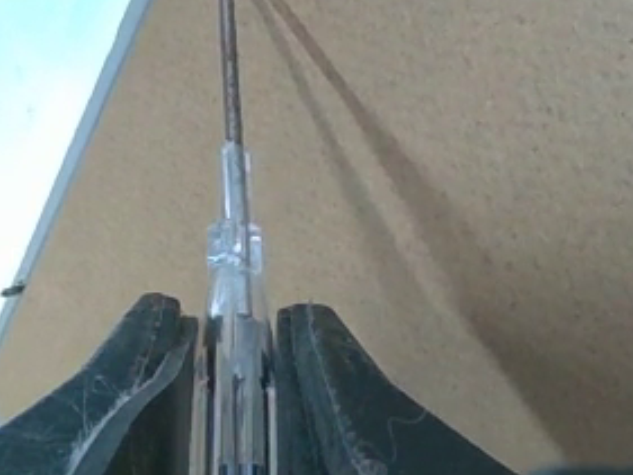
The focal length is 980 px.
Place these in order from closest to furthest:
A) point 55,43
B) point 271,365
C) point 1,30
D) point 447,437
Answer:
1. point 447,437
2. point 271,365
3. point 55,43
4. point 1,30

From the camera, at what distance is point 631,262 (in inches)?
5.48

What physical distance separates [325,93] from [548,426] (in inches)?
2.70

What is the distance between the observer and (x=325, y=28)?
0.173m

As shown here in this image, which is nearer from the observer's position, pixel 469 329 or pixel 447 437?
pixel 447 437

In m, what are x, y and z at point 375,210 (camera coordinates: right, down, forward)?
(0.010, -0.005, 0.174)

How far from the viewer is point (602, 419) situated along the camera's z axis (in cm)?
14.9

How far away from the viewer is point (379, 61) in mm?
165

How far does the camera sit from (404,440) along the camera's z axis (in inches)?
3.53

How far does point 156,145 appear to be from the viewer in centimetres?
22.1

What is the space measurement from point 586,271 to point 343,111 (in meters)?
0.053

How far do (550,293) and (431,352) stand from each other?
0.093 feet

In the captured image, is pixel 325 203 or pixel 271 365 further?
pixel 325 203

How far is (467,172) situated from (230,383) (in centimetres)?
5.1

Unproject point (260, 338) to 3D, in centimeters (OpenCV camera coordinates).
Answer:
(-0.8, 1.5, 14.4)

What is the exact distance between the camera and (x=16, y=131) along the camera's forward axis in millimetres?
316

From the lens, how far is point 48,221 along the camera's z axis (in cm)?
26.9

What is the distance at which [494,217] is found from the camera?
0.508 ft

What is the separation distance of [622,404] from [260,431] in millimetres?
54

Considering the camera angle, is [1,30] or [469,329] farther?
[1,30]

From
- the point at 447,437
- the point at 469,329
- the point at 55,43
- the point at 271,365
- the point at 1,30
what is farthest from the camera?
the point at 1,30

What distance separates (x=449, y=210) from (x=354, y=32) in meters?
0.035

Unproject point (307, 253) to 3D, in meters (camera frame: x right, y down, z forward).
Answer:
(-0.002, 0.003, 0.190)
